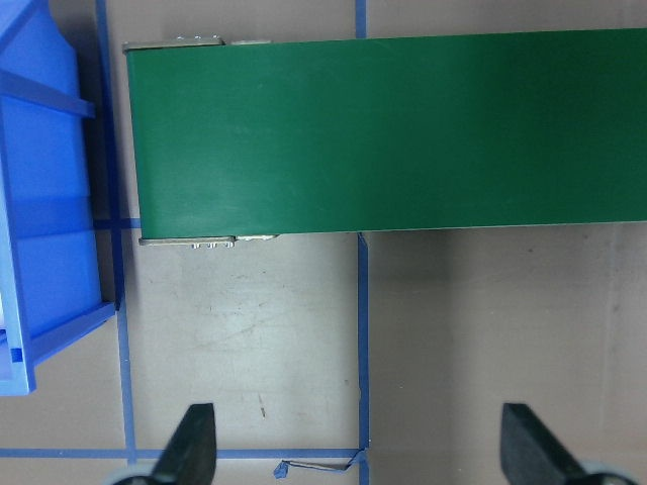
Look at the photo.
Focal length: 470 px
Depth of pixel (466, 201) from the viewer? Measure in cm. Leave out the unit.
37.6
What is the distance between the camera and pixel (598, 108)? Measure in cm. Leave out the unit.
36.8
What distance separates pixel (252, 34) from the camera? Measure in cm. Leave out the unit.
42.9
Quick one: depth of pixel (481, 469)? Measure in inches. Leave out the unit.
18.7
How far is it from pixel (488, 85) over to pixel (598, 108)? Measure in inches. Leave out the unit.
3.5
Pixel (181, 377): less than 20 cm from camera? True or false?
False.
